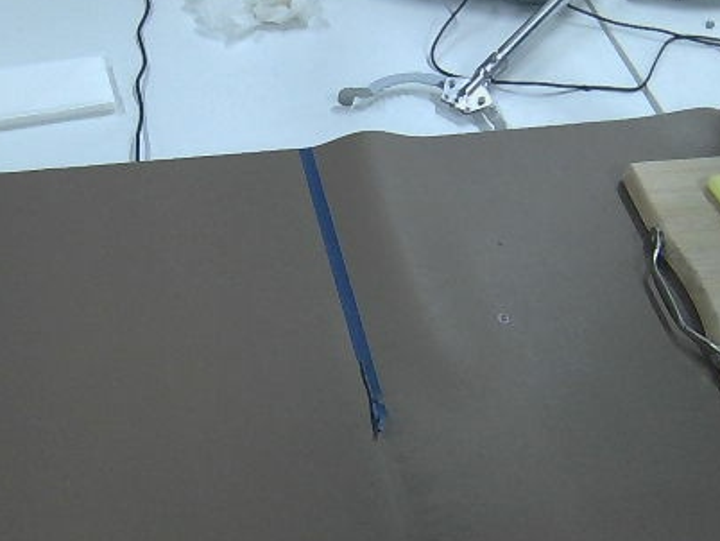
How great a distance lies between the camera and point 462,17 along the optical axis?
3.155 ft

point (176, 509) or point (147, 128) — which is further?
point (147, 128)

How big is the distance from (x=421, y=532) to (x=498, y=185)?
0.289 m

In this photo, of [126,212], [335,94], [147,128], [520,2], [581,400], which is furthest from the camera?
[520,2]

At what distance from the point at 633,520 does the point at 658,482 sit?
0.032m

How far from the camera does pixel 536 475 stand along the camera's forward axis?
1.618 ft

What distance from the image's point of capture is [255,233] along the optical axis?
0.587 metres

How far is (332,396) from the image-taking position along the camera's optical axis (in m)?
0.510

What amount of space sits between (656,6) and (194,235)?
27.28 inches

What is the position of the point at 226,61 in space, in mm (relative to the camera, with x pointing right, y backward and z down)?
(-138, -873, -215)

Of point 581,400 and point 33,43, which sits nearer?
point 581,400

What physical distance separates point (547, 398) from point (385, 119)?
0.404 metres

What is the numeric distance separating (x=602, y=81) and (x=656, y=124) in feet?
0.753

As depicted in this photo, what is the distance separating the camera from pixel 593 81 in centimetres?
91.7

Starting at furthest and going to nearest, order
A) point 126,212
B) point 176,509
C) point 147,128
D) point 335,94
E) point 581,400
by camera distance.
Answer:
point 335,94 > point 147,128 > point 126,212 > point 581,400 > point 176,509

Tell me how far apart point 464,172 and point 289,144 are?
0.221 m

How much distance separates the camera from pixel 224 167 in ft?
2.054

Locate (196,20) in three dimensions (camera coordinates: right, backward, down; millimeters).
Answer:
(-176, -907, -268)

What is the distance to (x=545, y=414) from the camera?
52.1cm

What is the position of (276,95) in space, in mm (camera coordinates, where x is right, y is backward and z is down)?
(-84, -847, -174)

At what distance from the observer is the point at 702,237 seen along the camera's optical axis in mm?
610

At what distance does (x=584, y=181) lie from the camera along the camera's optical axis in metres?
0.660

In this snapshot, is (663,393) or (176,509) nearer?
(176,509)
